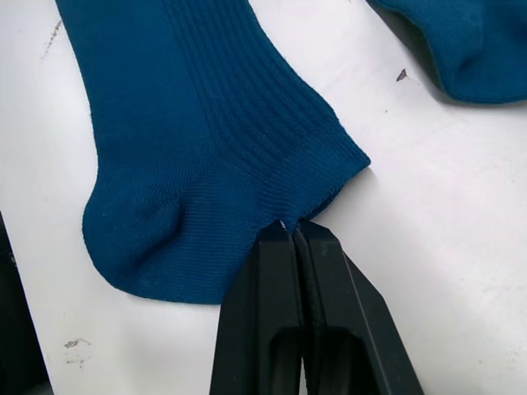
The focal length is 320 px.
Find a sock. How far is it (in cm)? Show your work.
Location: (218, 146)
Edge pixels: (98, 156), (341, 128)
Apparent span = √((341 - 98)² + (156 - 128)²) = 245 px
True span ≈ 8.8 cm
Distance from the camera = focal length · true span / apparent span = 320 · 8.8 / 245 = 11.5 cm
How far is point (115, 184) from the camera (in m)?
0.112
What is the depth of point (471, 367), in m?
0.097
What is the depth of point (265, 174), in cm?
10.7
